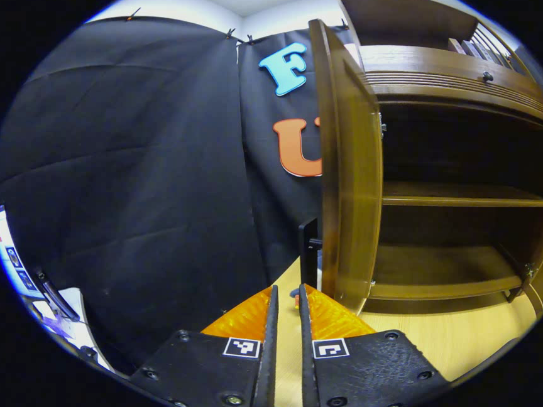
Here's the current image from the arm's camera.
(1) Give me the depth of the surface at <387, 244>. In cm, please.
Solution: About 60.4 cm from the camera.
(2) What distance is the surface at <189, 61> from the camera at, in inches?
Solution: The surface at <189, 61> sits about 22.2 in away.
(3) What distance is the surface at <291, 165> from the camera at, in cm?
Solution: The camera is 83.6 cm from the surface at <291, 165>.
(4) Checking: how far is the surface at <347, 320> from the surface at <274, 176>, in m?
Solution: The distance is about 0.819 m.
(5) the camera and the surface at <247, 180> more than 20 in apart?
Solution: Yes.
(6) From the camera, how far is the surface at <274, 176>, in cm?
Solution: Close to 87.5 cm.
